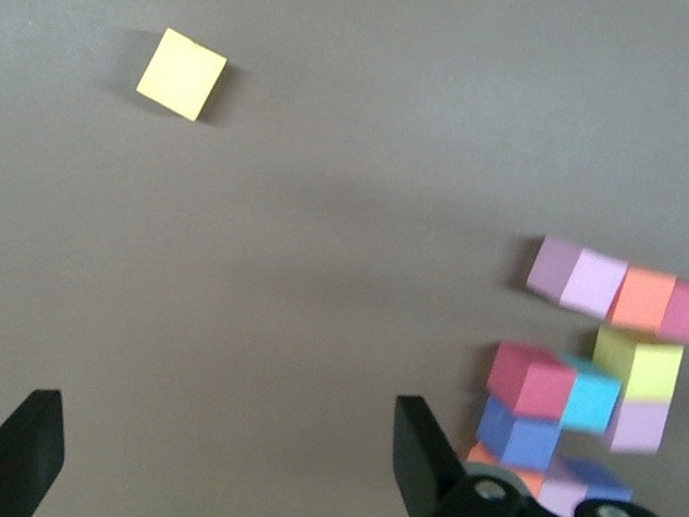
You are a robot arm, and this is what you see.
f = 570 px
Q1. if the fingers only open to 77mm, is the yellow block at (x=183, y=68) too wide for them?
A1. No

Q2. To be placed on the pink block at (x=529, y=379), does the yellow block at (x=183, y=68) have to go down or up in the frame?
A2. Down

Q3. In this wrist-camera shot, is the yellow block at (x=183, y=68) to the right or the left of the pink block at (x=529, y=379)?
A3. Left

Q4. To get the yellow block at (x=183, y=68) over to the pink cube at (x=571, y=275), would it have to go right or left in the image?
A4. Right

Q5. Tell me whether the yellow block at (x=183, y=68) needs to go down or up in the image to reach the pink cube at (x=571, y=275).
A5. Down

